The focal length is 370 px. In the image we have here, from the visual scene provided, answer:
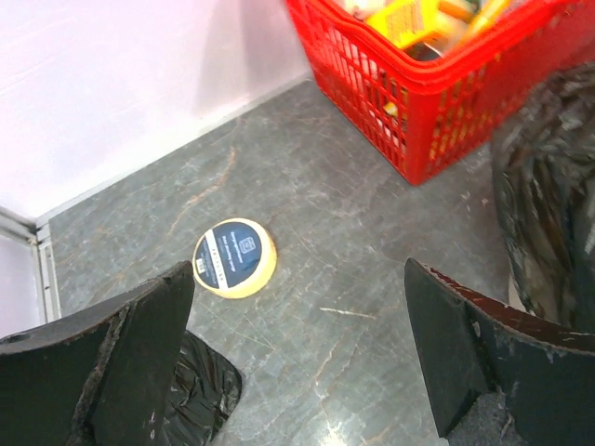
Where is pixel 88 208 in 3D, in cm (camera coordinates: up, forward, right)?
(2.6, 61.7, -36.6)

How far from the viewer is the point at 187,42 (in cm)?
53.2

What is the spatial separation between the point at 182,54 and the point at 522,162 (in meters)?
0.492

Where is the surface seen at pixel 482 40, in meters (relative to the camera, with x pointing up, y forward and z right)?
(0.144, 0.282, 0.140)

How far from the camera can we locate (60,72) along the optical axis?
489 millimetres

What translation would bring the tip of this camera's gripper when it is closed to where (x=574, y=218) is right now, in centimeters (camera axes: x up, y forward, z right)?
(2.3, 5.7, 15.7)

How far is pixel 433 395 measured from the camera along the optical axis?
0.118 metres

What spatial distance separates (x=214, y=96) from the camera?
620 mm

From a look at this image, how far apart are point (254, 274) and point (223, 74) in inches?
13.63

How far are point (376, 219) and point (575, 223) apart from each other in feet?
0.975

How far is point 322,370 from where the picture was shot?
428 millimetres

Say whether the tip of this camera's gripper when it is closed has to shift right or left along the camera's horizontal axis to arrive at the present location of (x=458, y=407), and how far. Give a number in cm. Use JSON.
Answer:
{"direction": "right", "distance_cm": 4.5}

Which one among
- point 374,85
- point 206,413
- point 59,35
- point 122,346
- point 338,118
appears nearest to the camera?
point 122,346

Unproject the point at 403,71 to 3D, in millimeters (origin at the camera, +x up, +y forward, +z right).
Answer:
(122, 289, 80)

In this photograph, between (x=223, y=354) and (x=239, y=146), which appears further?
(x=239, y=146)

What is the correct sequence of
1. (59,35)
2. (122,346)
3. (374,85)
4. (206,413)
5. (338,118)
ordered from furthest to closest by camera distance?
(338,118)
(59,35)
(206,413)
(374,85)
(122,346)

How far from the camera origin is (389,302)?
17.54 inches

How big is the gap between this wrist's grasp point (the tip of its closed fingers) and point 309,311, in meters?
0.325

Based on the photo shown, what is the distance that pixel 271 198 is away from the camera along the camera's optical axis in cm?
54.7

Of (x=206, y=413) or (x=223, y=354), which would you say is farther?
(x=223, y=354)

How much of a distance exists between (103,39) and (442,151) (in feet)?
1.526

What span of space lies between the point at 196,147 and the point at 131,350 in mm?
573

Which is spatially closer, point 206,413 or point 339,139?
point 206,413

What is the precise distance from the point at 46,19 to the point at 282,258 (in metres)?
0.414

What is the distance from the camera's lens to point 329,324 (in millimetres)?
448

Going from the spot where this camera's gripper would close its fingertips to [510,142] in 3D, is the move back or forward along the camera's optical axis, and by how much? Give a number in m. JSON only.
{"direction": "forward", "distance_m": 0.115}

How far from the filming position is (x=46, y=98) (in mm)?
505
